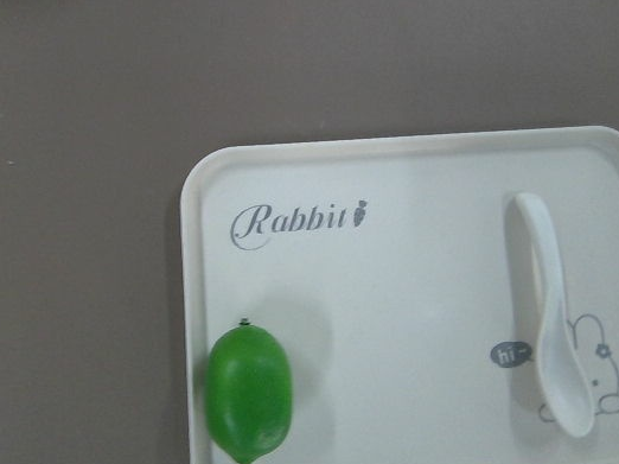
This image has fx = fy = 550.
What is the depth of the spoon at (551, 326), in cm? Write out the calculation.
Physical size ≈ 15.4 cm
Endpoints: (521, 192), (576, 436)
Size in the image = sqrt((576 - 521)^2 + (436 - 192)^2) = 250 px
Depth = focal length * physical size / size in the image = 550 * 15.4 / 250 = 33.9 cm
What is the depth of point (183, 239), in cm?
33.0
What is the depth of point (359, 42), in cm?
36.6
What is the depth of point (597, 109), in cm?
37.9
